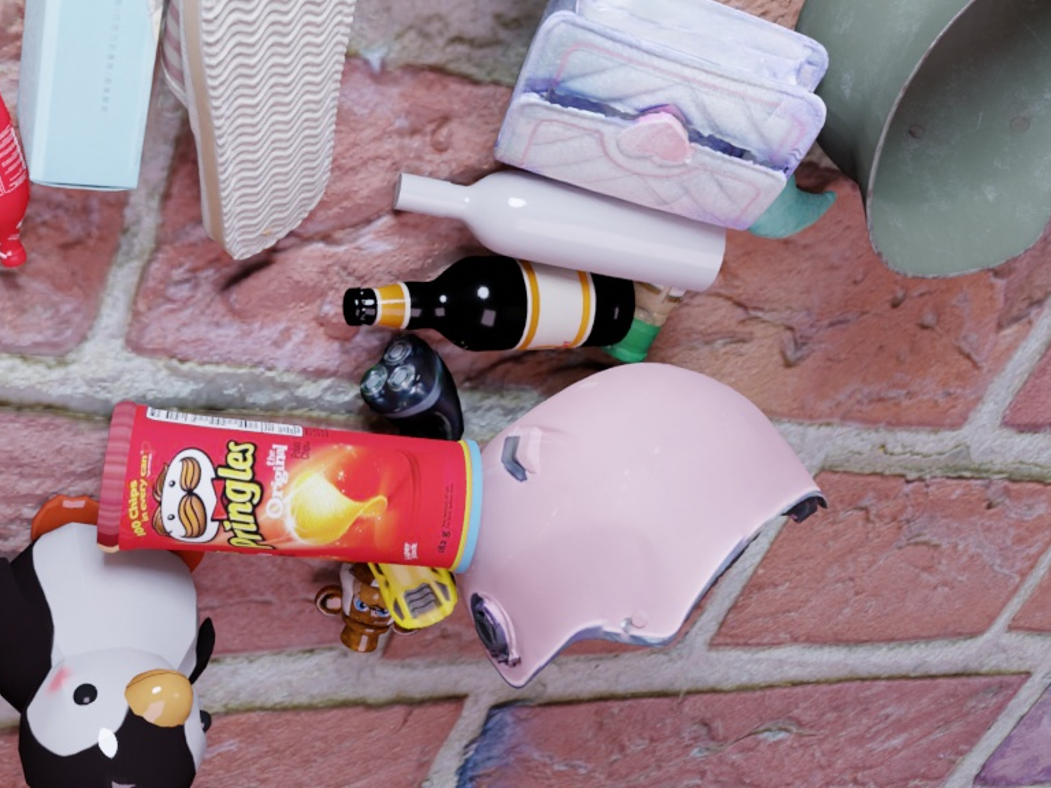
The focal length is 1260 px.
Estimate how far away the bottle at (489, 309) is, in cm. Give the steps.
Edges: (341, 304), (634, 302)
Physical size parallel to the image plane ≈ 18.0 cm
Apparent size = sqrt((634 - 341)^2 + (304 - 302)^2) = 293 px
Depth = focal length * physical size / apparent size = 1260 * 18.0 / 293 = 77.4 cm
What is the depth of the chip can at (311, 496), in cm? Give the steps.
Edges: (102, 472), (481, 518)
Physical size parallel to the image plane ≈ 22.6 cm
Apparent size = sqrt((481 - 102)^2 + (518 - 472)^2) = 382 px
Depth = focal length * physical size / apparent size = 1260 * 22.6 / 382 = 74.5 cm
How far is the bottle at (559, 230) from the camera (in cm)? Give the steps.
Edges: (398, 178), (720, 270)
Physical size parallel to the image plane ≈ 20.0 cm
Apparent size = sqrt((720 - 398)^2 + (270 - 178)^2) = 335 px
Depth = focal length * physical size / apparent size = 1260 * 20.0 / 335 = 75.2 cm
